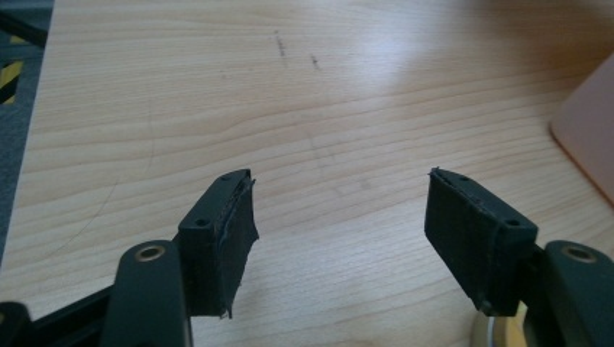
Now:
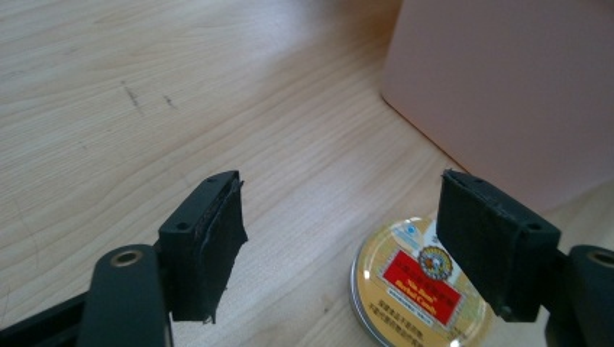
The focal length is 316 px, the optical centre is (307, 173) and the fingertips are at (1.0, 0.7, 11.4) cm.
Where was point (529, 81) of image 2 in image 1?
out of view
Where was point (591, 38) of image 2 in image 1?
out of view
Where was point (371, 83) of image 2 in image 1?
[539, 113]
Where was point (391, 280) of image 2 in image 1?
out of view
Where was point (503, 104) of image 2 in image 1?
out of view
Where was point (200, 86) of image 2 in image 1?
[349, 57]
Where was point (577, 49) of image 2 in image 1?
out of view
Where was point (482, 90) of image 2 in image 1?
out of view
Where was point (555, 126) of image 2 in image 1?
out of view
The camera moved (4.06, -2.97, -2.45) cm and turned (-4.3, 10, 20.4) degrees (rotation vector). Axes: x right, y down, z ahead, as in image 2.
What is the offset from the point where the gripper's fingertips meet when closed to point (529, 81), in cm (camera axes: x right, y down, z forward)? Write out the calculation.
Same point in image 1: out of view, so can't triangulate
Depth by eye ≈ 15.6 cm
Right of the camera ≈ 11.1 cm
Down from the camera ≈ -4.6 cm
Offset = (right, down, depth) - fingertips = (11.1, -4.6, 15.6) - (1.0, 0.7, 11.4) = (10.1, -5.3, 4.2) cm
Between the fingers? no
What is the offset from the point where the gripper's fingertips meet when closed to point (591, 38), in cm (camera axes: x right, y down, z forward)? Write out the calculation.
Same point in image 1: out of view, so can't triangulate
Depth by eye ≈ 12.9 cm
Right of the camera = (x - centre x) * depth / focal length = (591 - 307) * 12.9 / 316 = 11.6 cm
Down from the camera = (y - centre y) * depth / focal length = (38 - 173) * 12.9 / 316 = -5.5 cm
Offset = (right, down, depth) - fingertips = (11.6, -5.5, 12.9) - (1.0, 0.7, 11.4) = (10.6, -6.2, 1.5) cm
Between the fingers? no
